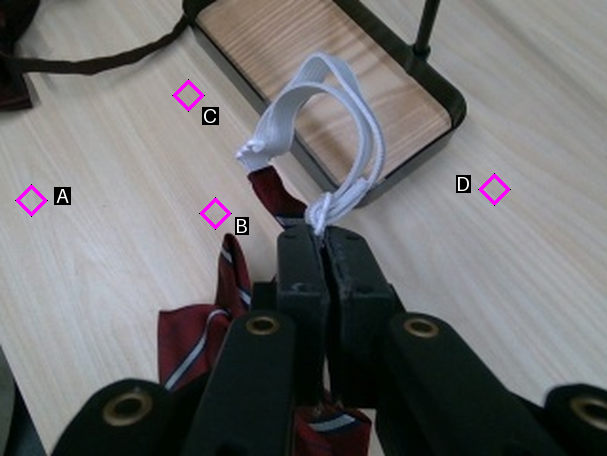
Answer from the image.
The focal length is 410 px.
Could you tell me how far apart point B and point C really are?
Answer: 10 cm
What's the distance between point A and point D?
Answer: 32 cm
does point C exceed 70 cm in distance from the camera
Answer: no
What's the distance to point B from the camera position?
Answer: 27 cm
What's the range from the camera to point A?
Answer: 28 cm
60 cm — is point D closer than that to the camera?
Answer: yes
